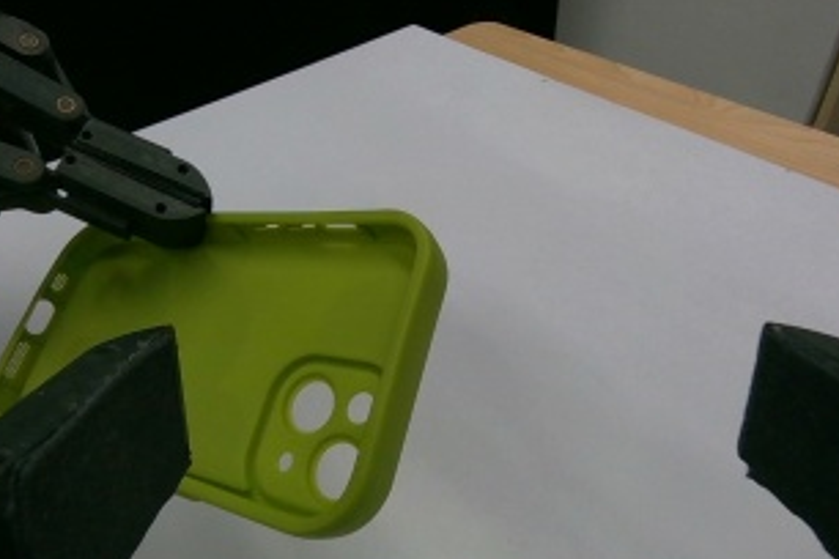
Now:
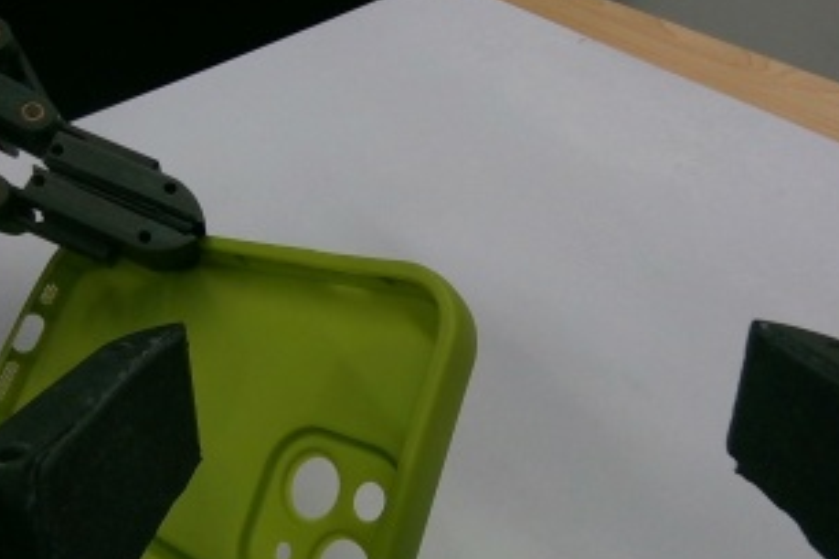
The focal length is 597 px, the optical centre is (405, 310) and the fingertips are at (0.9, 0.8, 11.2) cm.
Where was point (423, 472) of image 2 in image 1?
[402, 384]
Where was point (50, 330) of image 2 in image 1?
[60, 314]
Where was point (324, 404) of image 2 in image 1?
[320, 336]
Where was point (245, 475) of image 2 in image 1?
[250, 405]
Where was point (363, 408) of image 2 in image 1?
[353, 334]
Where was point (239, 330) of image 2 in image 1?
[243, 287]
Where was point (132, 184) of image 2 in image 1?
[151, 165]
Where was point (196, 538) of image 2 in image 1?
[209, 462]
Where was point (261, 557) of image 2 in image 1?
[266, 468]
